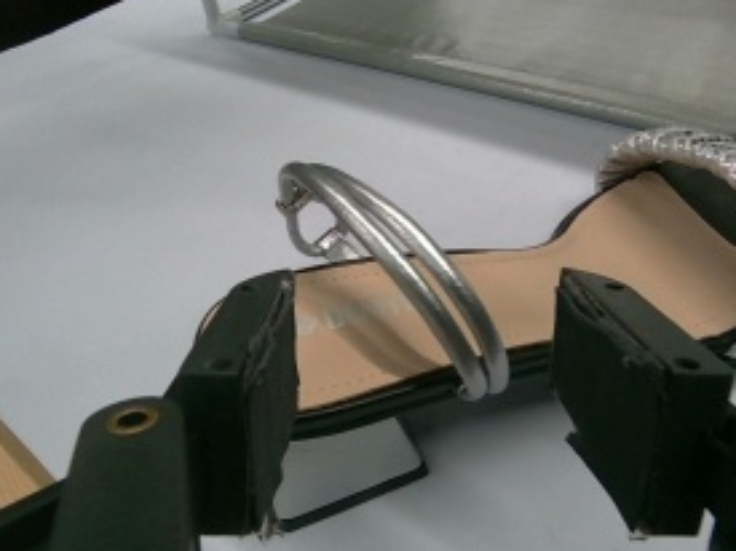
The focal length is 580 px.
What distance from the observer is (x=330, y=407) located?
14.2 centimetres

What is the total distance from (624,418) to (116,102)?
0.398m

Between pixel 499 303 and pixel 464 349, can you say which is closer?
pixel 464 349

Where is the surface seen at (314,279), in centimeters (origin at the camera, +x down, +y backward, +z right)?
(0.1, -17.2, -1.6)

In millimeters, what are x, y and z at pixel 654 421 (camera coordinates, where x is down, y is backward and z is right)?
(18, -71, 35)

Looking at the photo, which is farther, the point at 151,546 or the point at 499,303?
the point at 499,303

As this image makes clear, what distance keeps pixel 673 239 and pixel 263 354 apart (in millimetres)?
184

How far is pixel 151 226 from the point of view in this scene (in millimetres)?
288

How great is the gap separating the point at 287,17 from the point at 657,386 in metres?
0.448

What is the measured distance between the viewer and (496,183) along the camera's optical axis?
275 millimetres

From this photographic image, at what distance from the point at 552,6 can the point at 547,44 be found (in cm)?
6.0

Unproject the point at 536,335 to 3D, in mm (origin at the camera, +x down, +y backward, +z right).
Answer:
(17, -166, 48)

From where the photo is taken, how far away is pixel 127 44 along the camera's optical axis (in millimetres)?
463

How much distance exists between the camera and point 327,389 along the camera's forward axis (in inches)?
5.70

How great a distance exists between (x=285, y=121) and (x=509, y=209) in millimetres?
152

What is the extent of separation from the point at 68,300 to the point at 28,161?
0.142 metres

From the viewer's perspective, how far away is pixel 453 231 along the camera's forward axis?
0.835 ft

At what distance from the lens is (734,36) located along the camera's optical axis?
1.119 ft

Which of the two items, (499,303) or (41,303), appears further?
(41,303)

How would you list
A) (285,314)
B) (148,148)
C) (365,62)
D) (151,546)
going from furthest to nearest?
1. (365,62)
2. (148,148)
3. (285,314)
4. (151,546)

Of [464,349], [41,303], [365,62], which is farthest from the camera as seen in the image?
[365,62]

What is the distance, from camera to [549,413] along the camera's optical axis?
18.7 cm

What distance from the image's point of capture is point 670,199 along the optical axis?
0.746 ft
